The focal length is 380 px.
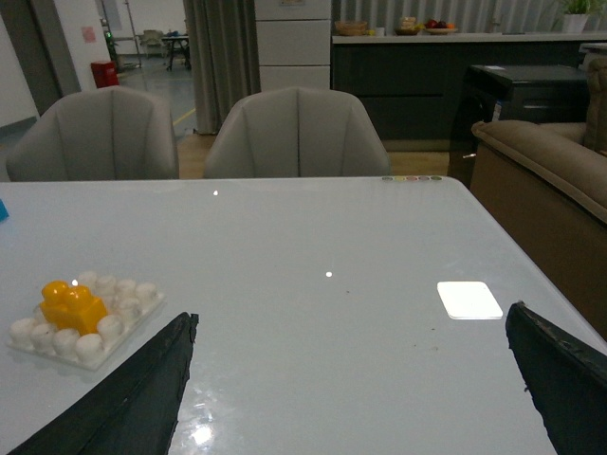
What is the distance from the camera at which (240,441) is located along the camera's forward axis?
13.38 inches

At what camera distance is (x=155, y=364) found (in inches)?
3.11

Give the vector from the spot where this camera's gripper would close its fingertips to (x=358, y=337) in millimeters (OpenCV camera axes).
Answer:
(57, 104, 351)

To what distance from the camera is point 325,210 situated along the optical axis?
2.467 ft

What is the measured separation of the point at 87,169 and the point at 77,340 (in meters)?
0.801

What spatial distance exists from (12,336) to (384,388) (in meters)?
0.417

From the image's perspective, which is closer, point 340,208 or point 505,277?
point 505,277

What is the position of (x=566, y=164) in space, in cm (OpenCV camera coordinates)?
(78.0, -20.1, 111.1)

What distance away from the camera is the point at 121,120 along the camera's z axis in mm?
1014

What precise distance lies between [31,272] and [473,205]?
0.794 meters

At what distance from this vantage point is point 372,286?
1.766 ft

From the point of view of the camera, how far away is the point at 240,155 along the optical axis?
97.7 cm

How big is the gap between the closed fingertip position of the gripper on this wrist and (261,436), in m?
0.297

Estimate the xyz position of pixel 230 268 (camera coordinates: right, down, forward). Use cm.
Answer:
(-11.2, 5.6, 57.9)

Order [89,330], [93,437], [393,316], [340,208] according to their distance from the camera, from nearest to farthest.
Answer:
[93,437]
[89,330]
[393,316]
[340,208]

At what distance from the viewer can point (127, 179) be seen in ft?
3.407

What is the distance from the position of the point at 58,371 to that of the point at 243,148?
0.694 m

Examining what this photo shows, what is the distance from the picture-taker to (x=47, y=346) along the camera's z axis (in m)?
0.412

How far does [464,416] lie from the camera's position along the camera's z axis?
0.359 m

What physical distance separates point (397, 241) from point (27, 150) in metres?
0.997

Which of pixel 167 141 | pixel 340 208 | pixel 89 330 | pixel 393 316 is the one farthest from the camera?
pixel 167 141

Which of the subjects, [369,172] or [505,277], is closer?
[505,277]

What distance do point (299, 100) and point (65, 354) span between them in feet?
2.639

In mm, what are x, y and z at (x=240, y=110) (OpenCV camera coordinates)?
(-167, -321, 993)

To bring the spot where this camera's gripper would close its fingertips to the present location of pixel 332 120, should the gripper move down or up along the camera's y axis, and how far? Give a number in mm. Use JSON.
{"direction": "up", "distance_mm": 318}

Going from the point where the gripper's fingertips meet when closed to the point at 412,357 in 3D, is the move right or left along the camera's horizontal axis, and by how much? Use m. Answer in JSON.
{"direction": "right", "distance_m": 0.114}

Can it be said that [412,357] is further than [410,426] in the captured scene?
Yes
